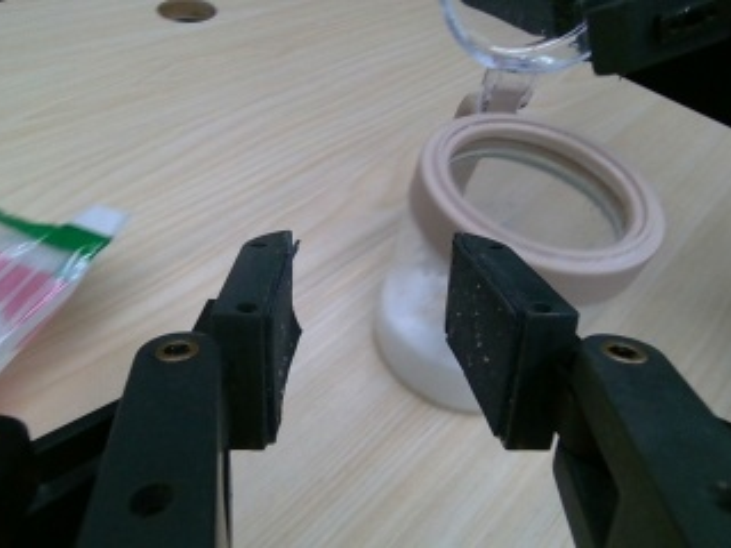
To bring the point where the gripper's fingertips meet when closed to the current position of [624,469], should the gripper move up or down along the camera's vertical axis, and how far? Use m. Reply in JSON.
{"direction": "down", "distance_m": 0.021}

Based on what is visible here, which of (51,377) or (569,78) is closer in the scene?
(51,377)

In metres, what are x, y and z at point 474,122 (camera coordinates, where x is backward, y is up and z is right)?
(-0.185, 0.056, 0.040)

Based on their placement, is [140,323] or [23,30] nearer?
[140,323]

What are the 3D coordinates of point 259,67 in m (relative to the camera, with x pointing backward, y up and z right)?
(-0.368, 0.155, -0.080)

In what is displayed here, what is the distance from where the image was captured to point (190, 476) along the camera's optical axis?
0.050 meters

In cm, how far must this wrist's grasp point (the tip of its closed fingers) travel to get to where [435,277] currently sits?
6.1

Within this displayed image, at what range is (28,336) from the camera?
15.9 cm

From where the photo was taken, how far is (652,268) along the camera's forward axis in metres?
0.287

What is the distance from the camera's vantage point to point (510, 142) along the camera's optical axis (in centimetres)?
19.2

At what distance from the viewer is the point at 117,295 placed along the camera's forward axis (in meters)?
0.218

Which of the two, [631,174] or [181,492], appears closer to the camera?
[181,492]

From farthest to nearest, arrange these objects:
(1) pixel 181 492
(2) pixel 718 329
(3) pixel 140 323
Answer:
(2) pixel 718 329 > (3) pixel 140 323 > (1) pixel 181 492

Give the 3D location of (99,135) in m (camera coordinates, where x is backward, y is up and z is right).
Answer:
(-0.289, 0.083, -0.160)

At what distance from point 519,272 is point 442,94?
1.052 ft

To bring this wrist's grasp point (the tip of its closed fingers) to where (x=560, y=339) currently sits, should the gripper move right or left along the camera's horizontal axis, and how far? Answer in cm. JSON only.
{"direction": "right", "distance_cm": 2.7}

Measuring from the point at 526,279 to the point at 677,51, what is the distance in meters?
0.124

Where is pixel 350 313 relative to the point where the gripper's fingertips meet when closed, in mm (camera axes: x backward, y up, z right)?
(-121, -17, -11)

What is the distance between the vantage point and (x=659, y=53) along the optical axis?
0.535ft

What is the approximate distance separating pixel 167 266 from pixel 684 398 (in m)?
0.217

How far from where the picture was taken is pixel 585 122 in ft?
1.266

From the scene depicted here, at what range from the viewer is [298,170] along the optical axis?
0.295 meters

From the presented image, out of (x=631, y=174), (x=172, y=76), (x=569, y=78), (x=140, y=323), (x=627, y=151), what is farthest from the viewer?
(x=569, y=78)

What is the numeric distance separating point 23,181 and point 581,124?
37.3 cm

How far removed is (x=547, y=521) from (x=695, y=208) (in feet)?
0.806

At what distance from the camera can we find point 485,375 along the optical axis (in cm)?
9.0

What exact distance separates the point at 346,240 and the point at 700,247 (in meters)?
0.214
